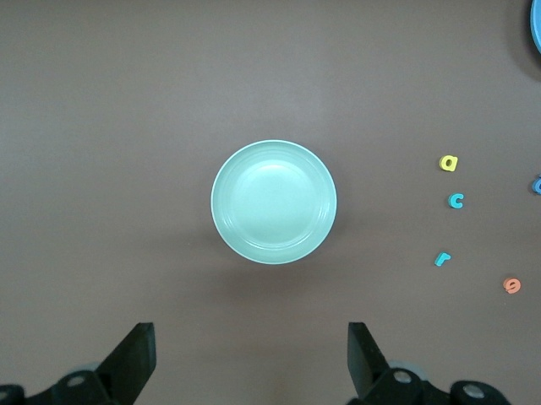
Input: How do I reposition the tool tip sideways and up or down so it's aimed at the green plate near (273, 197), in m?
Output: 0.010 m right, then 0.043 m up
Input: Please estimate how far the green plate lies ahead of the gripper tips along its pointing axis. Measure in m.
Output: 0.372 m
